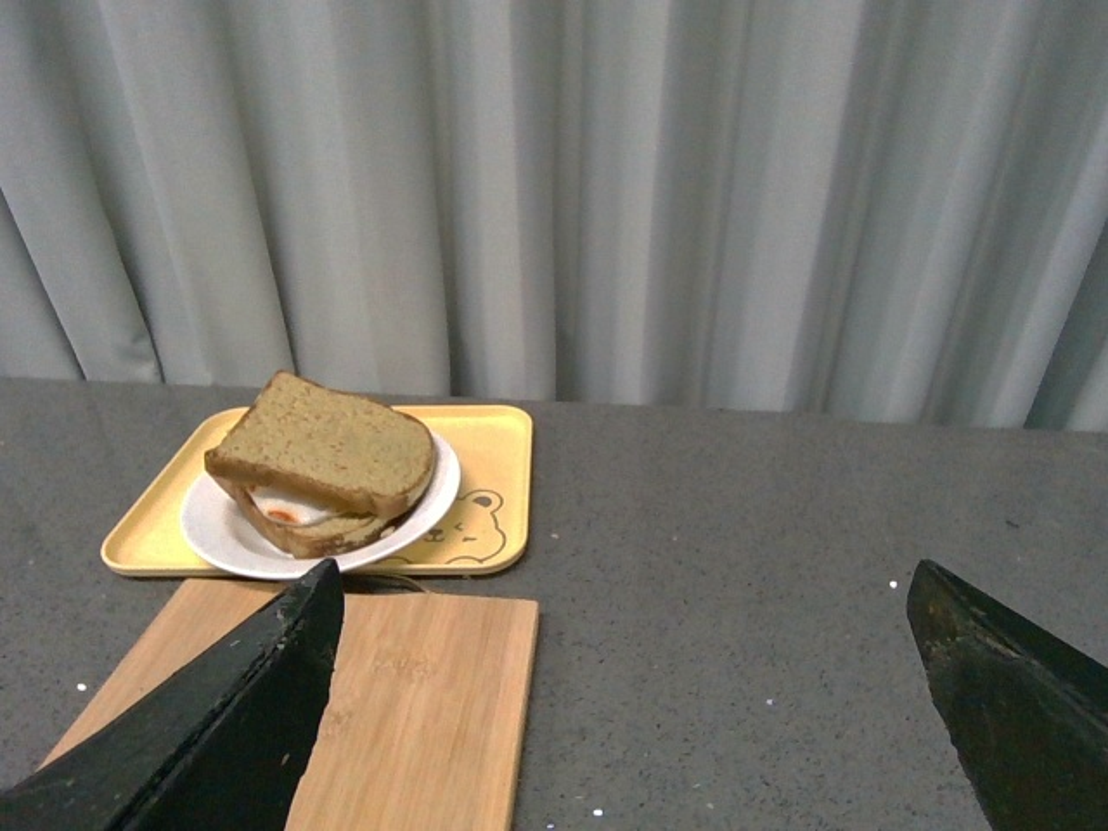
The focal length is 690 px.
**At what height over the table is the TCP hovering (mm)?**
~272 mm.

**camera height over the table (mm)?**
~343 mm.

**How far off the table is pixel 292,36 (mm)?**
~333 mm.

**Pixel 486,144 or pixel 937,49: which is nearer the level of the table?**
Pixel 486,144.

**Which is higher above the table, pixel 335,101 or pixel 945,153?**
Pixel 335,101.

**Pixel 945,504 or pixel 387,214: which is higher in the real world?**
Pixel 387,214.

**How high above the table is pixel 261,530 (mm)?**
~27 mm.

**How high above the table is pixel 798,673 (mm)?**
~0 mm.

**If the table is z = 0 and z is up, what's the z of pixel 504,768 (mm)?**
~27 mm.

